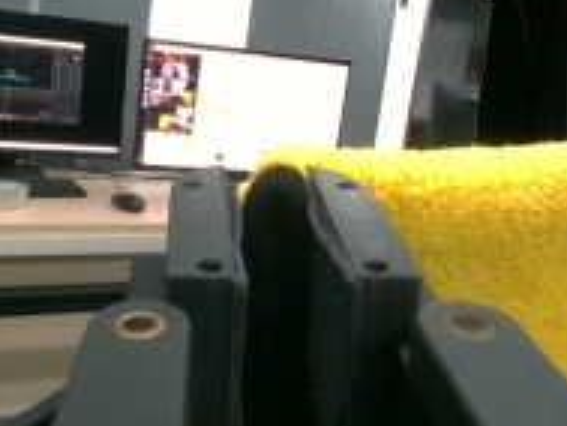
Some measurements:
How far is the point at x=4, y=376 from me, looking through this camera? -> 1.31 metres
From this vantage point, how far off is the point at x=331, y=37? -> 5.02 metres
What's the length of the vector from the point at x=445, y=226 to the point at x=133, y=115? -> 1.65 metres
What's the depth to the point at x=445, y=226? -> 0.13 metres
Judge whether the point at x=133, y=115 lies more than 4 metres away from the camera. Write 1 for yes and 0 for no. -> 0
